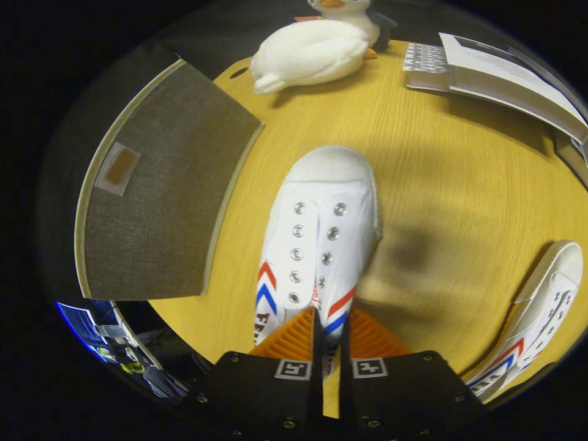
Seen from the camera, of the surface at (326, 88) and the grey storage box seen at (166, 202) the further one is the surface at (326, 88).
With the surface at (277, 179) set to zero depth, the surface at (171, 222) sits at -2.2 in.
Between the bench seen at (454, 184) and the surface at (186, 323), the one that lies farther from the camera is the surface at (186, 323).
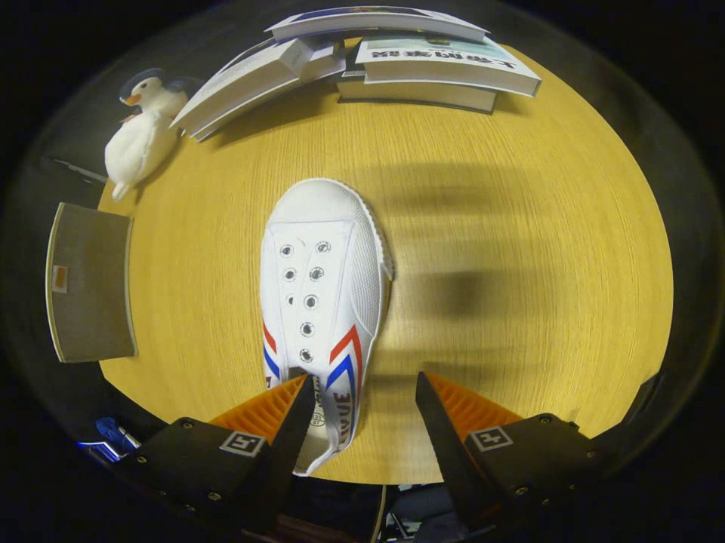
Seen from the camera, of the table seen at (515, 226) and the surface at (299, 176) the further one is the surface at (299, 176).
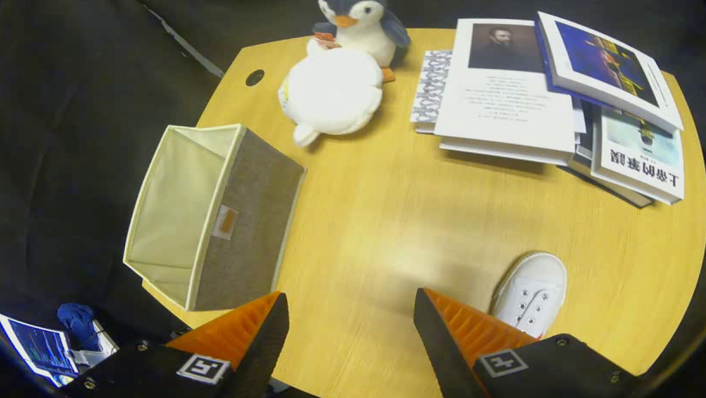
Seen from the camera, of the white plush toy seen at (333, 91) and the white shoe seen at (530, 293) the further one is the white plush toy.
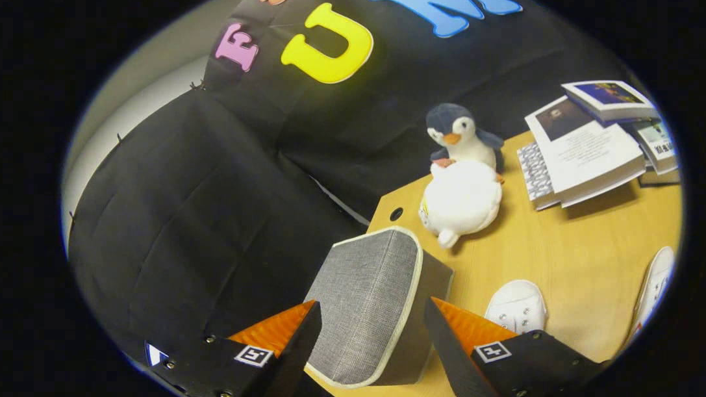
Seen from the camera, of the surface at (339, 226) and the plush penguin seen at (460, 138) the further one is the surface at (339, 226).
